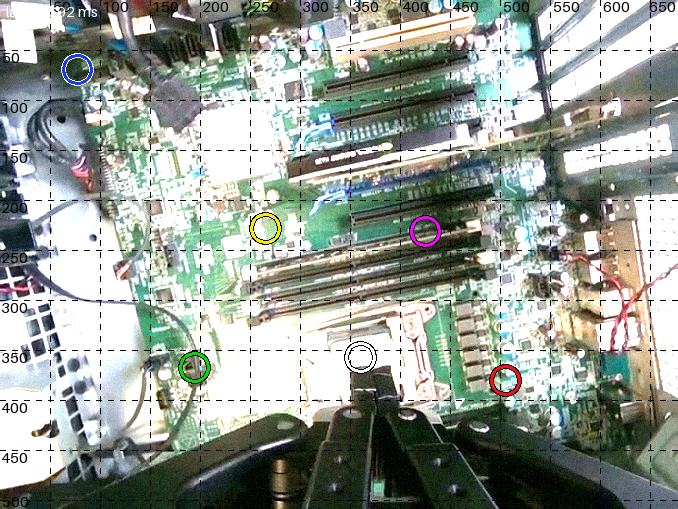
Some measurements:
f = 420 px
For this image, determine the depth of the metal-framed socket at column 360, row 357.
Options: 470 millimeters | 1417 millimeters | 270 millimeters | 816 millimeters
270 millimeters
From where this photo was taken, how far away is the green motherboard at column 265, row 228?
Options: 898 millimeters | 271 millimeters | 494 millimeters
271 millimeters
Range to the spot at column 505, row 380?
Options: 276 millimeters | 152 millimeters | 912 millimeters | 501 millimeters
276 millimeters
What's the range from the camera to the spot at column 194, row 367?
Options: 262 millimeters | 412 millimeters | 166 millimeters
262 millimeters
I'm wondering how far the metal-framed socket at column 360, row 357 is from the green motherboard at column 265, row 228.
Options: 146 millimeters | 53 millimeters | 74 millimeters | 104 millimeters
104 millimeters
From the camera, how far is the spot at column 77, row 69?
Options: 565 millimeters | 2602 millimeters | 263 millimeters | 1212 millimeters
263 millimeters
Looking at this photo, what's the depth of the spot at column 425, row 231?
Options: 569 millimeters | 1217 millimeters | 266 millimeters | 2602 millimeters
266 millimeters
